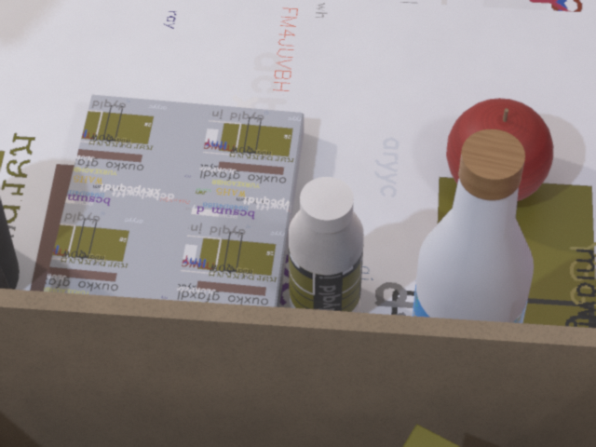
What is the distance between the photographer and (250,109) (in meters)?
1.03

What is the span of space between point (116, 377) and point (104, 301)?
0.207 feet

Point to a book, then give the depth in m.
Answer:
(179, 202), 0.987 m

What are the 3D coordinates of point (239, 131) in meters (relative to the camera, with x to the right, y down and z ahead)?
(-0.038, -0.060, 1.019)

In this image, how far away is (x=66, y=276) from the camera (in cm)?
95.5

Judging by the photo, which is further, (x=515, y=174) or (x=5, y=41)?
(x=5, y=41)

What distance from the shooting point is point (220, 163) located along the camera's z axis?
39.54 inches

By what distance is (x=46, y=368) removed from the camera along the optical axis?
2.671ft

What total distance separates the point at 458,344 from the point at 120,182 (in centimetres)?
31.4

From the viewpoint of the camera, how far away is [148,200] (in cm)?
98.8

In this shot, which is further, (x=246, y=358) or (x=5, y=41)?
(x=5, y=41)

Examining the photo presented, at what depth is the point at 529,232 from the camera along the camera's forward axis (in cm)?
99.8

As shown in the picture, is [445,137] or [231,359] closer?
[231,359]

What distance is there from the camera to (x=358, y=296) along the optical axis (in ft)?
3.10

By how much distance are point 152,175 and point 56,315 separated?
24.3 centimetres

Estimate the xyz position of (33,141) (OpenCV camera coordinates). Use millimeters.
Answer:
(-176, -55, 1042)

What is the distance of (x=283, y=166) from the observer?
100.3 centimetres

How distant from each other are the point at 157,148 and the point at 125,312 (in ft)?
0.86
